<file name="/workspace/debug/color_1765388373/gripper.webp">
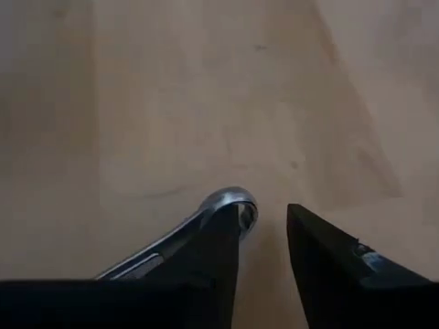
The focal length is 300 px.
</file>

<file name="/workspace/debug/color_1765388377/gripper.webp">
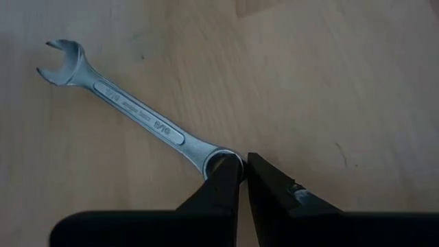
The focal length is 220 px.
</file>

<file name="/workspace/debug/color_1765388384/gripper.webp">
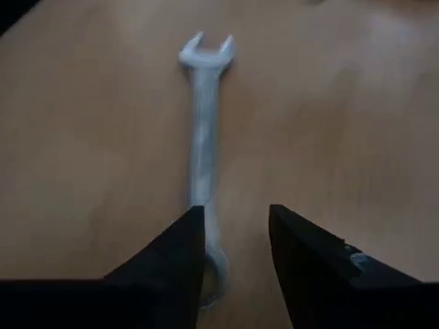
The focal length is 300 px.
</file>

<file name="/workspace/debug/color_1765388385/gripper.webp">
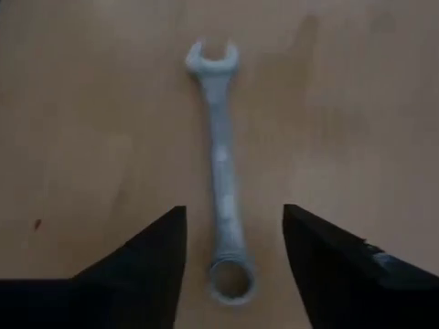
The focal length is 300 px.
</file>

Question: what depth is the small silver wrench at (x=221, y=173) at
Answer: Around 155 mm.

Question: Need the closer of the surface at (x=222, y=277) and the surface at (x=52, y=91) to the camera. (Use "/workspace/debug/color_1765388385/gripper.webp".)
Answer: The surface at (x=222, y=277) sits closer.

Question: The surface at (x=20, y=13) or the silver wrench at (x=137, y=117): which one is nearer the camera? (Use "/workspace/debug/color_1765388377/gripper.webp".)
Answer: That would be the silver wrench at (x=137, y=117).

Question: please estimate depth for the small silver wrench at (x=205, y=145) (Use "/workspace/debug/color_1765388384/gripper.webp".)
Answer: That's 136 mm.

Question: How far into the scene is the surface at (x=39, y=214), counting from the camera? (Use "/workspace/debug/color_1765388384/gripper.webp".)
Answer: The camera is 123 mm from the surface at (x=39, y=214).

